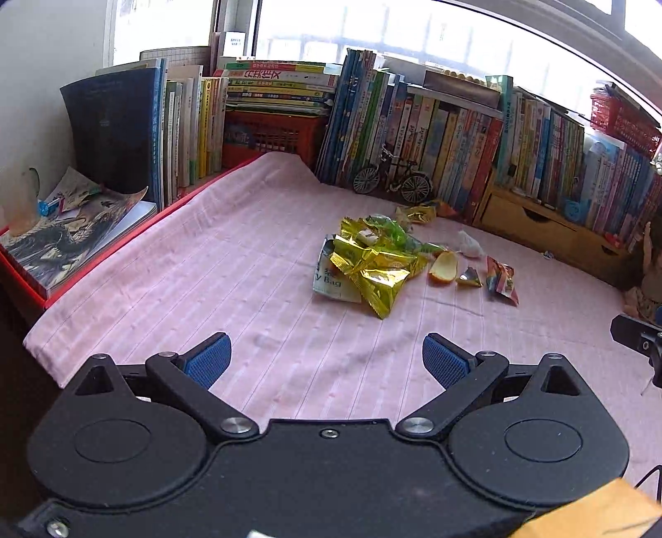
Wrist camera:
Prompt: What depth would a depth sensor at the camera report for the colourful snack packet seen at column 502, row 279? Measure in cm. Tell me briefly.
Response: Around 42.6 centimeters.

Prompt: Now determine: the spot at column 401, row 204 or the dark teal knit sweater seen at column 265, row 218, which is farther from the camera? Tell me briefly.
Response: I can't tell, because I don't see any dark teal knit sweater.

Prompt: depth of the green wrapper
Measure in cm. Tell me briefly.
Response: About 40.6 centimeters.

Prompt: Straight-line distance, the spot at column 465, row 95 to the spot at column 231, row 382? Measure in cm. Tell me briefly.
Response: Roughly 64.9 centimeters.

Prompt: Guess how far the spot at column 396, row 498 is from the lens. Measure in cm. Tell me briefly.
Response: 4.0 centimeters, roughly.

